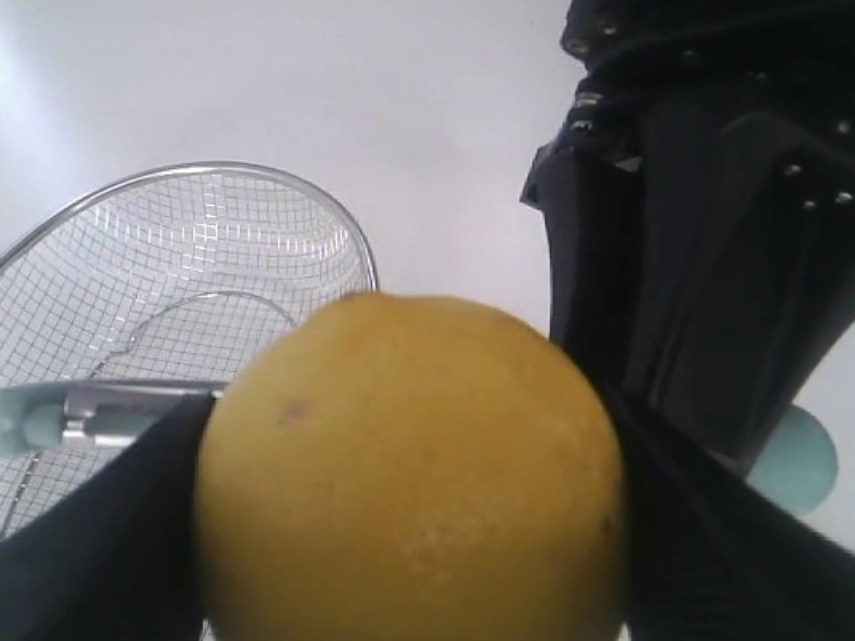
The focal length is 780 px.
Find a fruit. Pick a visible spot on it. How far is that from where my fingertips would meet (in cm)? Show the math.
Where the fingertips would meet: pixel (410, 448), depth ≈ 12.0 cm
Fruit: pixel (411, 473), depth ≈ 8.1 cm
Ahead = object depth - fingertip depth = 8.1 - 12.0 = -3.9 cm
Right of the fingertips ≈ 0.0 cm
Down from the fingertips ≈ -0.8 cm
Straight-line distance = sqrt(ahead^2 + right^2 + down^2) = sqrt((-3.9)^2 + 0.0^2 + (-0.8)^2) = 4.0 cm
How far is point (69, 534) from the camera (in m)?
0.08
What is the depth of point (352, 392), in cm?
8.7
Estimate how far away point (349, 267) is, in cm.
39.1
